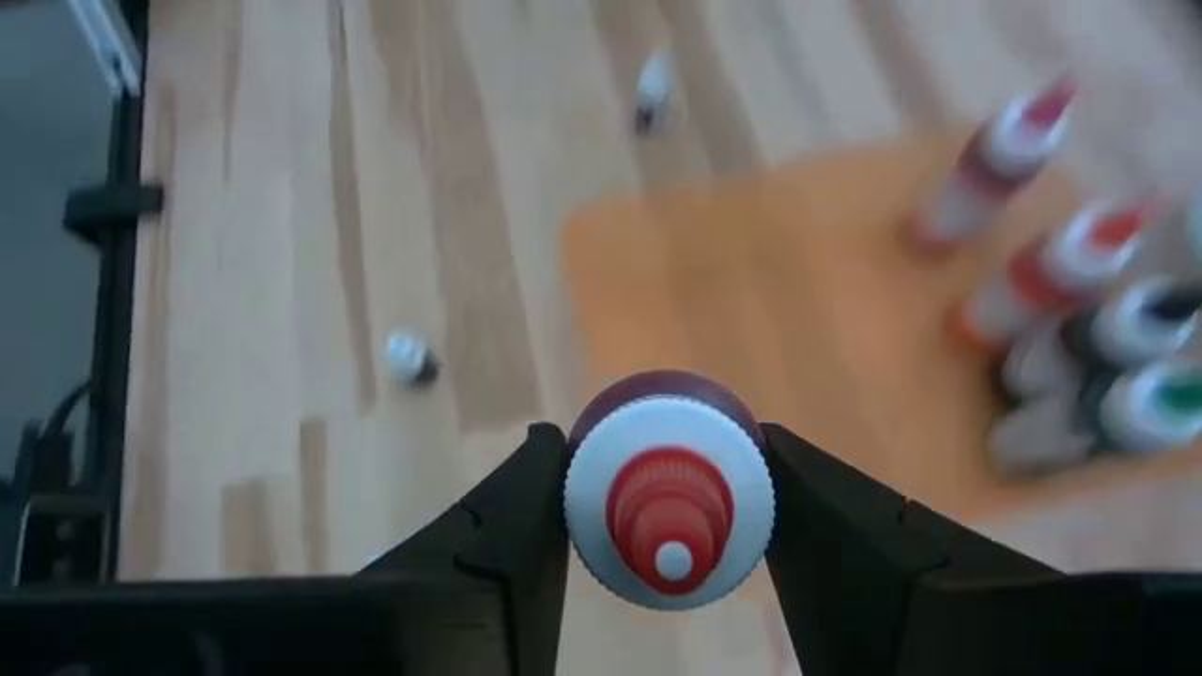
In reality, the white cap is 28 millimetres wide.
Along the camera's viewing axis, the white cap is 81 millimetres out.
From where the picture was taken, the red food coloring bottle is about 74 millimetres away.
